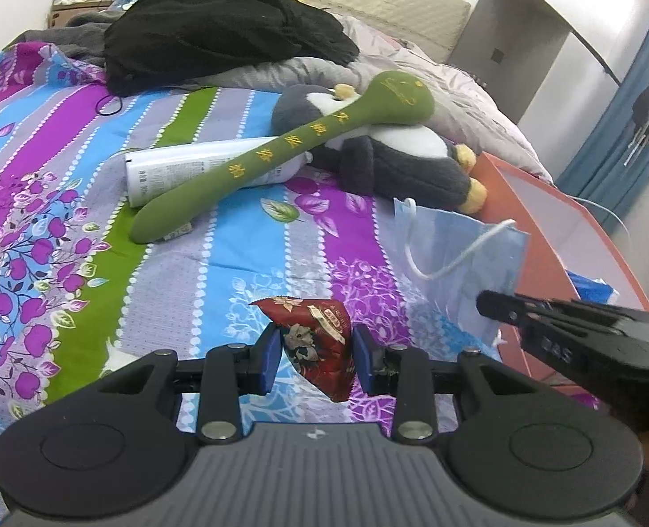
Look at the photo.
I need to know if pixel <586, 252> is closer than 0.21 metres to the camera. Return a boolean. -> false
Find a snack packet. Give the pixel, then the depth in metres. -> <318, 343>, 0.143 metres
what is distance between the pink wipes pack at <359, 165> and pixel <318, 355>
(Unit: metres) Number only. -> not in the image
